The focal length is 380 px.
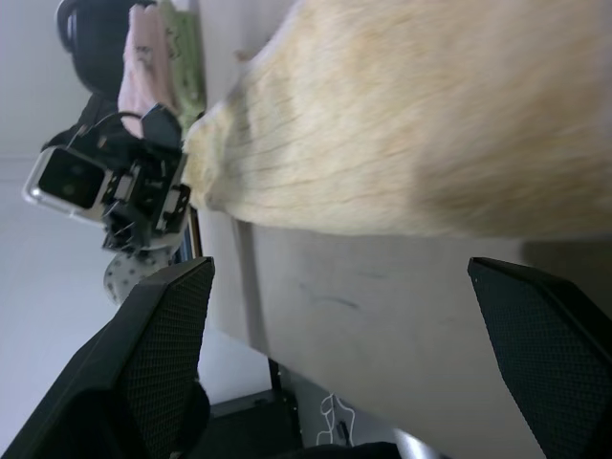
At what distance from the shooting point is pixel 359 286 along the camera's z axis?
0.197 meters

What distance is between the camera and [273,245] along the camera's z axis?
31.2 centimetres

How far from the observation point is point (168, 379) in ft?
0.228

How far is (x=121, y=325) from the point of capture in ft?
0.210

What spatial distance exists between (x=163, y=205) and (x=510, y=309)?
26.7 cm

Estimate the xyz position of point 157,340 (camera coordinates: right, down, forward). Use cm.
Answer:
(-2.6, 2.0, 6.6)

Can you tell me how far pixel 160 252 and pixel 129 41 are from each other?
0.289 metres

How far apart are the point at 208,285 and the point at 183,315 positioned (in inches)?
0.79

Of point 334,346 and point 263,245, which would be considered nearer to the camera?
point 334,346

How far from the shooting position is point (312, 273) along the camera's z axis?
24.9cm

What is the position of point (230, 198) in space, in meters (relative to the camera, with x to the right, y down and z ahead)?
(-0.066, -0.029, 0.349)

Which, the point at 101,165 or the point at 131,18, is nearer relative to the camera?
the point at 101,165

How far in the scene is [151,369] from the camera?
0.209ft

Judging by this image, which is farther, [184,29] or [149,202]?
[184,29]

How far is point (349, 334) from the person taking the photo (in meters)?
0.215

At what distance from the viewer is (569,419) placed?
0.212 feet

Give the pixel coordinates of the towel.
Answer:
(411,134)

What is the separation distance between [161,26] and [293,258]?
0.396m
